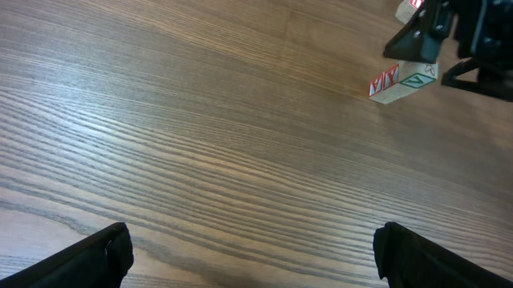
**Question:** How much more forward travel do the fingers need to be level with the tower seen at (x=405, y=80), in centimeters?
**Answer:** Roughly 24.3 cm ahead of the tips.

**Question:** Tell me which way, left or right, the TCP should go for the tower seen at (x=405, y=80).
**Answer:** Hmm, right.

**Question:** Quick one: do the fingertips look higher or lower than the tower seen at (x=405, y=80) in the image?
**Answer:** In the image, the fingertips appear lower than the tower seen at (x=405, y=80).

